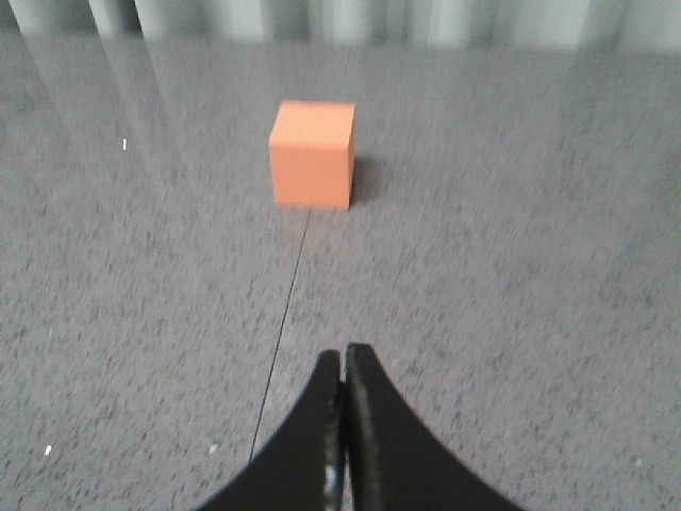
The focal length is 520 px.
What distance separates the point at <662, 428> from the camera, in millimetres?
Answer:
Roughly 285 millimetres.
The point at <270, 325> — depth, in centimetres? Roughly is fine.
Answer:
34 centimetres.
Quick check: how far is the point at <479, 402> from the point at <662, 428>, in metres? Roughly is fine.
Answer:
Around 0.10 metres, point to point.
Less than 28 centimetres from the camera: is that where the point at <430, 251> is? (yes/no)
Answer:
No
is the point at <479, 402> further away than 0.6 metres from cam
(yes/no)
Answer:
No
